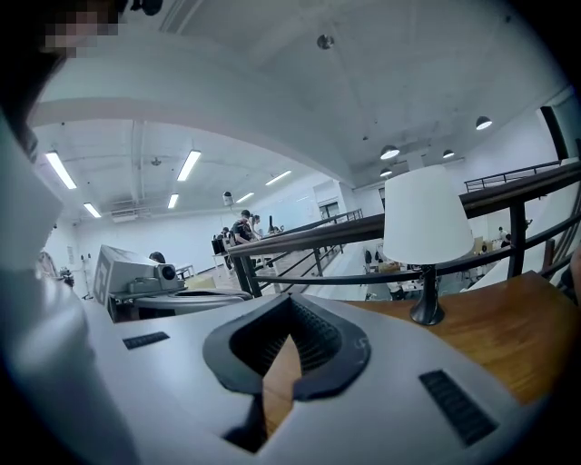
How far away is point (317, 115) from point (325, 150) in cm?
80.0

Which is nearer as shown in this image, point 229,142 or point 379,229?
point 379,229

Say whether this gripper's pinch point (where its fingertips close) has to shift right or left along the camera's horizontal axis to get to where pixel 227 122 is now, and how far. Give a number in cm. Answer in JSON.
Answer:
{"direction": "left", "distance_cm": 64.6}

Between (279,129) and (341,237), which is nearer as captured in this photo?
(341,237)

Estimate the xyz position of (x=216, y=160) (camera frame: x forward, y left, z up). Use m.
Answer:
(3.190, 2.027, 1.877)

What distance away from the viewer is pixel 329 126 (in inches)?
109.74

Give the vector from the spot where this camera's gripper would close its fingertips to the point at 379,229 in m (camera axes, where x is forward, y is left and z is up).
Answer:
(0.300, -0.290, 0.056)

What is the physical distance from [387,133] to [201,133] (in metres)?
4.794

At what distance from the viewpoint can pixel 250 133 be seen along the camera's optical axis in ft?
4.401

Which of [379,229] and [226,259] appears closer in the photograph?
[379,229]

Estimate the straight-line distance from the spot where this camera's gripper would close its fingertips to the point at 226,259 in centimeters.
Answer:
416.4

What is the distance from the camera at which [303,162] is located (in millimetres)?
2477

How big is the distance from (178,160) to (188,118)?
2.736 metres

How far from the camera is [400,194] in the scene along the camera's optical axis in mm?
227

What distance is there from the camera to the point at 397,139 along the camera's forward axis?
3.289m

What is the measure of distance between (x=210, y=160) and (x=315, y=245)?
12.784ft

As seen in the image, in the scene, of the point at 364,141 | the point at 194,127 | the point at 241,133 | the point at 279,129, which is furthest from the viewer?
the point at 364,141

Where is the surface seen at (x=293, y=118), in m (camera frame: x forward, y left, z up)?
(2.013, -0.025, 1.947)

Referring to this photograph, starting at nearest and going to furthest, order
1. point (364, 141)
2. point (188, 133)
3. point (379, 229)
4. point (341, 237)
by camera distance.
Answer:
point (379, 229), point (341, 237), point (188, 133), point (364, 141)

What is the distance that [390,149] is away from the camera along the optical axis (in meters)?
2.561

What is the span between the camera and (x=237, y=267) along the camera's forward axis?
96.6 centimetres

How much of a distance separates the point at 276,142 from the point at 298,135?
0.684m

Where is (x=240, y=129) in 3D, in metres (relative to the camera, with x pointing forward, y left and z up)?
(1.229, 0.557, 1.080)

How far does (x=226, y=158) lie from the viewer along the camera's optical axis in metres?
3.264

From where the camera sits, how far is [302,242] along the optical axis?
59.8cm

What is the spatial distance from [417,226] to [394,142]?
5314 millimetres

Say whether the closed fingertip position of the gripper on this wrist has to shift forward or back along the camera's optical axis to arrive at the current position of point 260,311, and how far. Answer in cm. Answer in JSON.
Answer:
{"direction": "back", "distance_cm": 3.0}
